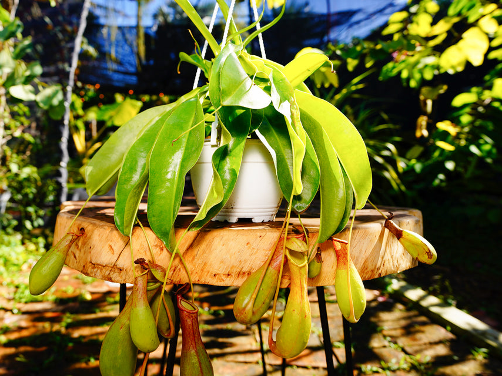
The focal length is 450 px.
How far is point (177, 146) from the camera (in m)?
0.54
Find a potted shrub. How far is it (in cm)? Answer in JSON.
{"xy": [179, 148], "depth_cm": 54.3}
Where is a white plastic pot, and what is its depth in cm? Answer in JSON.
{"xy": [247, 186], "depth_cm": 64.8}
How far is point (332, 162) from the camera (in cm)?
55.3
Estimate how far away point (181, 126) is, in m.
0.56
